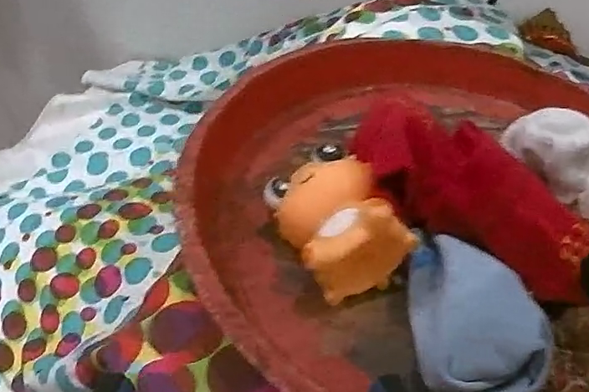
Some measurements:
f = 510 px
1. Estimate the orange toy animal's real width, not how big it looks in the image. In centimetres, please. Leave out the unit.
4.1
2. What would a ruler say the orange toy animal is, lengthwise? In centimetres, please. Leave out the unit.
6.8
3. The red tray near (321,353) from the orange toy animal near (349,236), distance? In centimetres, please. Leave out the unit.
5.3
4. How far into the scene is the red tray, counting from the camera? In centimetres, please. Leave out the unit.
22.1
